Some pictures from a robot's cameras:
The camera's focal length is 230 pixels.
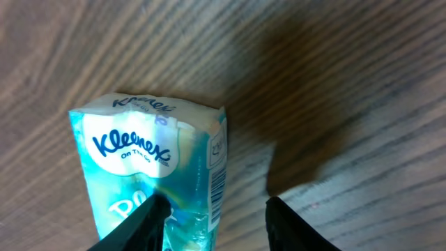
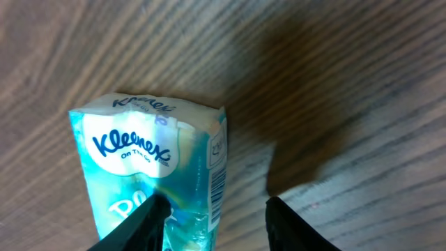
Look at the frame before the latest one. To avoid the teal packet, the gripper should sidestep right.
